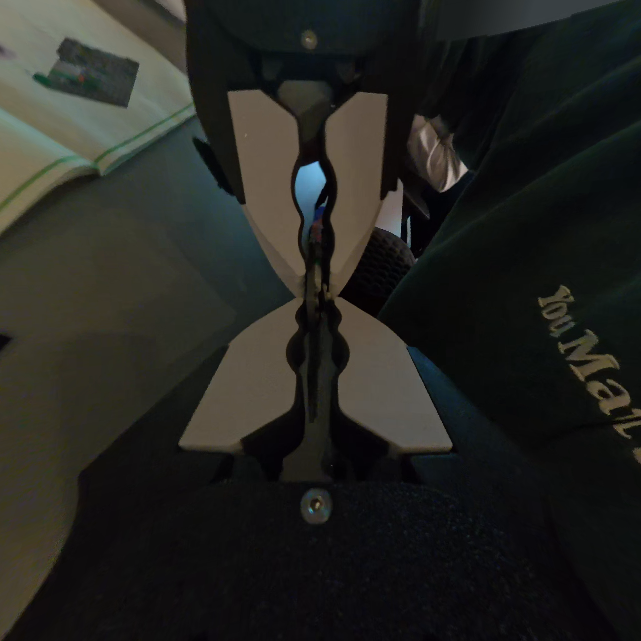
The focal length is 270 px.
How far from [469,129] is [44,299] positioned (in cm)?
38.6

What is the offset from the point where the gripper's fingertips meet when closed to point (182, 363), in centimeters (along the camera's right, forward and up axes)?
(-9.1, 3.7, -3.8)

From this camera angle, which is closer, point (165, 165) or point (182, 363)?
point (182, 363)

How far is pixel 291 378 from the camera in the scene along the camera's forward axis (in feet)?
0.266

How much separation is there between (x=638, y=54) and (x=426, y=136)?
2.681ft

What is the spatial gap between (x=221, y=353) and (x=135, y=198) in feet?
0.645

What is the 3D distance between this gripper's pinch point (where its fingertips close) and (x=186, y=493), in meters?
0.103

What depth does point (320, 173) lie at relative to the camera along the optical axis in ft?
1.279

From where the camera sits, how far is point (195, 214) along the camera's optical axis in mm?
237

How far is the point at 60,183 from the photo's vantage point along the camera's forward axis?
0.559ft

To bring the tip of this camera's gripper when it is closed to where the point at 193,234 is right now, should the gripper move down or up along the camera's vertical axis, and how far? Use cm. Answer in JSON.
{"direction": "up", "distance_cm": 6.4}

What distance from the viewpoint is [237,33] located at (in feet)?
0.318

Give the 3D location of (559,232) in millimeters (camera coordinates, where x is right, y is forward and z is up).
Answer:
(157, 177, 58)

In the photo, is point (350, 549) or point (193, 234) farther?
point (193, 234)

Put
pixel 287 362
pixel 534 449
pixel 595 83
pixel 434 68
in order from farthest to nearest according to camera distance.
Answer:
pixel 434 68 > pixel 595 83 > pixel 534 449 > pixel 287 362

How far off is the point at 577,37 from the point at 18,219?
1.277 feet

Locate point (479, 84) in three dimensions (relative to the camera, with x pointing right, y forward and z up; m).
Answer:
(0.152, 0.257, 0.226)

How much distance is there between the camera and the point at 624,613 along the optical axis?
0.337ft

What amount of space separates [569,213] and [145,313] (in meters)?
0.288

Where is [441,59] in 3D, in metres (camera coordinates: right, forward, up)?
(0.110, 0.245, 0.238)

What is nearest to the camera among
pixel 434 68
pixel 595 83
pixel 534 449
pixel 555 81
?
pixel 534 449

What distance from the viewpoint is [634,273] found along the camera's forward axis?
0.145 meters

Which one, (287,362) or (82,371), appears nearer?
(287,362)

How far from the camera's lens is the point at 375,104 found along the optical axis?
0.370 feet

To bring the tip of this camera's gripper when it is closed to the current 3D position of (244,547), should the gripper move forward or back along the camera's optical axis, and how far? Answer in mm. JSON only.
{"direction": "back", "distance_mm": 100}

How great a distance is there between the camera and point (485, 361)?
179mm

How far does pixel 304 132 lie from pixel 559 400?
194 mm
